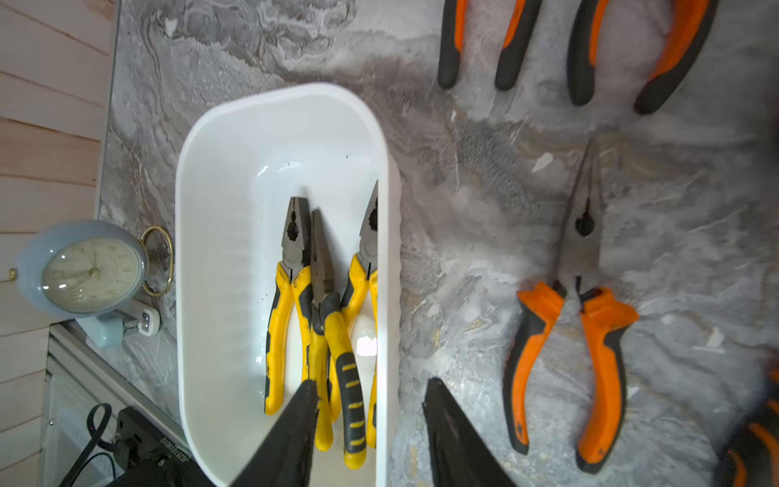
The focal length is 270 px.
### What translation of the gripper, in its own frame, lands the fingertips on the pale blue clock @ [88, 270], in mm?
left: 266 millimetres; down: 47 millimetres; forward: 148 millimetres

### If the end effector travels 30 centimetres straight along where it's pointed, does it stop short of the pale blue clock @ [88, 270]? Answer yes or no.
no

